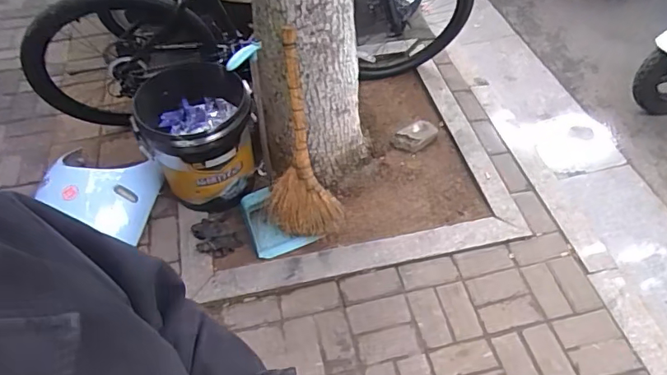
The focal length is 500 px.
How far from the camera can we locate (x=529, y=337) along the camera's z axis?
1534 mm

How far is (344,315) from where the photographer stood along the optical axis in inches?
62.22

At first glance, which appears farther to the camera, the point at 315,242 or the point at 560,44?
the point at 560,44

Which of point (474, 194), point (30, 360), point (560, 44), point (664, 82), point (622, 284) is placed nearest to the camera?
point (30, 360)

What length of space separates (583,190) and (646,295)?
0.470m

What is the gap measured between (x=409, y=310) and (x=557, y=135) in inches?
45.05

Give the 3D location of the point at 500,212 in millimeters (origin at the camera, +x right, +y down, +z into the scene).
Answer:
(615, 93, 1845)

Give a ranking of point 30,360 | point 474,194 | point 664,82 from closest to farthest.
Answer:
point 30,360 < point 474,194 < point 664,82

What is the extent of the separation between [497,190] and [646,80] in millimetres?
890

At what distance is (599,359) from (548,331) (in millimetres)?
155

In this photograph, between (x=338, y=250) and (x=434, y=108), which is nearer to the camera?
(x=338, y=250)

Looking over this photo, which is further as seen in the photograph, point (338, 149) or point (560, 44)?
point (560, 44)

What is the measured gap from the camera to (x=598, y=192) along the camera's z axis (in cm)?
200.5

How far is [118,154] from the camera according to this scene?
208.1 cm

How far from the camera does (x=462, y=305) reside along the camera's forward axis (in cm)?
159.8

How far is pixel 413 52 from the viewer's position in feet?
7.852

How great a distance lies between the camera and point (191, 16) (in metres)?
1.757

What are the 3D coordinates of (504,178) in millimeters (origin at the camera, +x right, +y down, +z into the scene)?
(666, -34, 1952)

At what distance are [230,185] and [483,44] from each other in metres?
1.749

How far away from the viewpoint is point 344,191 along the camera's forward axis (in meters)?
1.927

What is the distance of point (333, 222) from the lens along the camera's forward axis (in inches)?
66.63

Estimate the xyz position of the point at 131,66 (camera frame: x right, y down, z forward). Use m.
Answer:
(-0.724, -0.435, 1.794)

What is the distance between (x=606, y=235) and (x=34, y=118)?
2.364m
